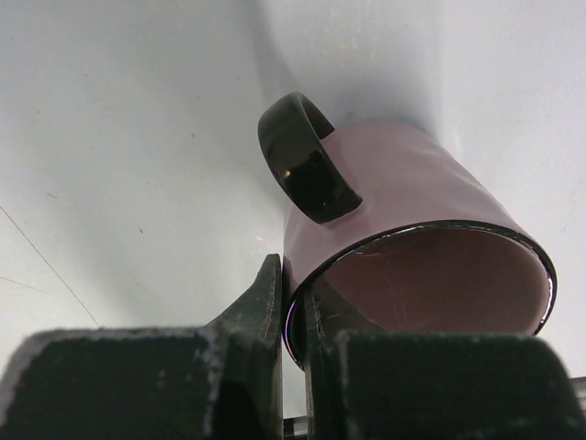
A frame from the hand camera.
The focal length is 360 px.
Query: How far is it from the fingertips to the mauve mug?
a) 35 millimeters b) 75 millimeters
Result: b) 75 millimeters
